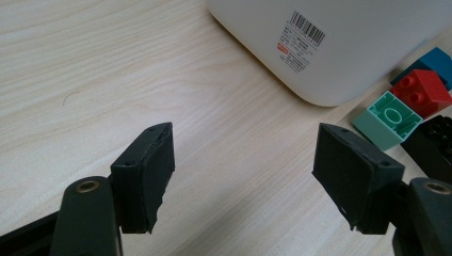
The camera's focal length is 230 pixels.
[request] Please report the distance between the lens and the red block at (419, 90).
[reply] 6.9 inches
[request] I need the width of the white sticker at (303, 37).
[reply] 1.0 inches
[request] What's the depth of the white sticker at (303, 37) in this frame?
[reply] 5.6 inches
